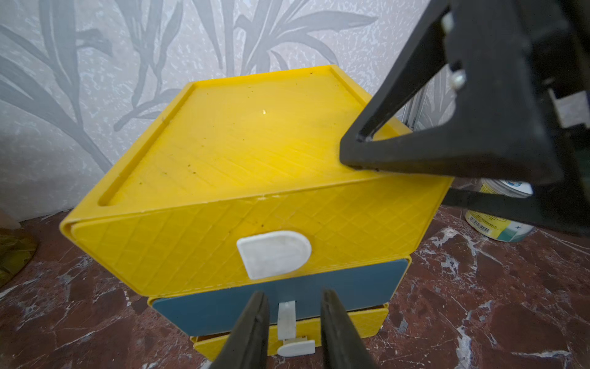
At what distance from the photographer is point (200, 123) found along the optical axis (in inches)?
6.72

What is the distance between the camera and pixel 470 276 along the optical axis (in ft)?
0.931

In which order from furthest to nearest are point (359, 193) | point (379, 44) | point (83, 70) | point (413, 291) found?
point (379, 44) > point (83, 70) > point (413, 291) > point (359, 193)

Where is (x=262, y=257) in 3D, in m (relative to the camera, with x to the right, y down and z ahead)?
(-0.017, 0.039, 0.115)

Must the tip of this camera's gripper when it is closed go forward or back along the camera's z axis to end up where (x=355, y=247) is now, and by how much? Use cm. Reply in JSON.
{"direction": "forward", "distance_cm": 3.1}

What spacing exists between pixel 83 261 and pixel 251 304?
433mm

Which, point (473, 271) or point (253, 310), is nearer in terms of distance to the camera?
point (253, 310)

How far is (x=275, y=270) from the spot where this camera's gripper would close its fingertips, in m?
0.028

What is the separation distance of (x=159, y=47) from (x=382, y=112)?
45.9 centimetres

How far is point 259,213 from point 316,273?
0.064m

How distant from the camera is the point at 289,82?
227 millimetres

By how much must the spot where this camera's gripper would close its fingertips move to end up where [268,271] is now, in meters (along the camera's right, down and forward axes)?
(-0.015, -0.002, 0.026)

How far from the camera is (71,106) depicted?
0.388 m

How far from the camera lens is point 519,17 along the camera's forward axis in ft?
0.157

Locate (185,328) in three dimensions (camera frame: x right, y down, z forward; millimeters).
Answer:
(-88, 111, 169)

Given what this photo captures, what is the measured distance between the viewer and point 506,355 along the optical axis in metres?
0.221

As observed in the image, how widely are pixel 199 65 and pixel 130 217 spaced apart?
41.6 centimetres

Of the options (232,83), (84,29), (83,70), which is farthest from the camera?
(83,70)

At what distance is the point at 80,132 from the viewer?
413 millimetres

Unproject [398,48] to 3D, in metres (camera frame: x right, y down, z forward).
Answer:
(0.268, -0.324, 0.528)

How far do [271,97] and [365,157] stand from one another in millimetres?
135

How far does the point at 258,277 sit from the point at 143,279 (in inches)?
2.71

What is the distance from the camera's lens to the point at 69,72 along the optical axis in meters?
0.362

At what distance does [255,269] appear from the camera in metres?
0.120

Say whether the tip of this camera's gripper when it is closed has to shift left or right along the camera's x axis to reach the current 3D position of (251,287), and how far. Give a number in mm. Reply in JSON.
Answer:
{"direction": "left", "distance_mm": 29}

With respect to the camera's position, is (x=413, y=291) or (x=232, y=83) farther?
(x=413, y=291)
